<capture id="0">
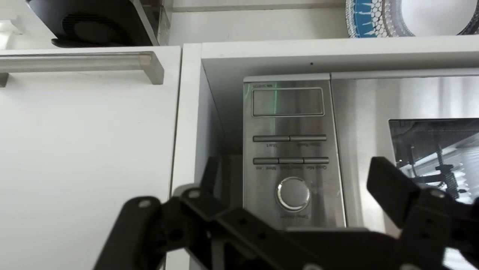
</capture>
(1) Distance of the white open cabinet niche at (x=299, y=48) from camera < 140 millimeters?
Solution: No
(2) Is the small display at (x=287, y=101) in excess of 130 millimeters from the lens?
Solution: Yes
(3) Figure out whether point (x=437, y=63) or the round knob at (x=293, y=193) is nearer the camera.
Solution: The round knob at (x=293, y=193)
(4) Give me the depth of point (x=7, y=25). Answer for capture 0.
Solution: Around 763 millimeters
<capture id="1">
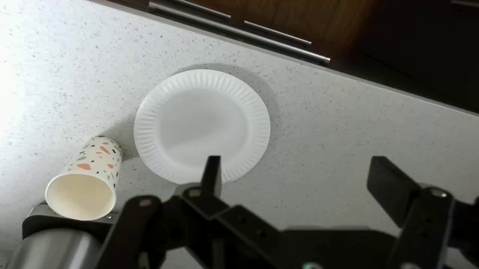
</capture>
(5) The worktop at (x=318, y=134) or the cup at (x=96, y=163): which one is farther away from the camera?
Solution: The worktop
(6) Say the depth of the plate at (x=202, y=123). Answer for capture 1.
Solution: Around 461 millimeters
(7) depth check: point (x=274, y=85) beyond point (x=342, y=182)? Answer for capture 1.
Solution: No
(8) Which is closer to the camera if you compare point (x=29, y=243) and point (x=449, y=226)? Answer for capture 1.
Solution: Point (x=449, y=226)
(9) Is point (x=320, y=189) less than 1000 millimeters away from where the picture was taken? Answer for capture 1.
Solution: Yes
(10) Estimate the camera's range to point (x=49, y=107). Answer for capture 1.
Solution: Around 415 millimeters
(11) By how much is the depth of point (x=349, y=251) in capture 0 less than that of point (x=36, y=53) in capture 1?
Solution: 286 millimeters
